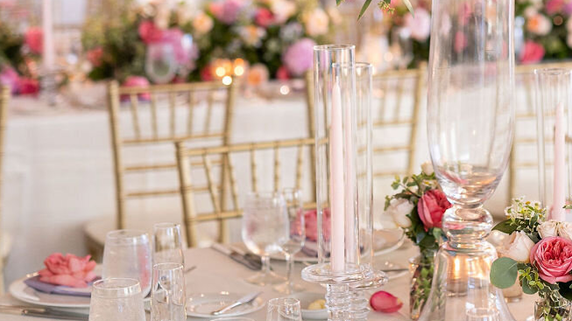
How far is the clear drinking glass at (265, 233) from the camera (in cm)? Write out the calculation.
Edge pixels: (267, 193), (262, 285)
Real size: about 15.5 cm
Apparent size = sqrt((267 - 262)^2 + (285 - 193)^2) = 92 px
Focal length: about 1300 px
Distance = focal length * real size / apparent size = 1300 * 15.5 / 92 = 219.0 cm
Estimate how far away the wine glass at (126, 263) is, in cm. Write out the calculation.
Edge pixels: (143, 233), (143, 298)
Real size: about 9.4 cm
Apparent size = 298 - 233 = 65 px
Distance = focal length * real size / apparent size = 1300 * 9.4 / 65 = 188.0 cm
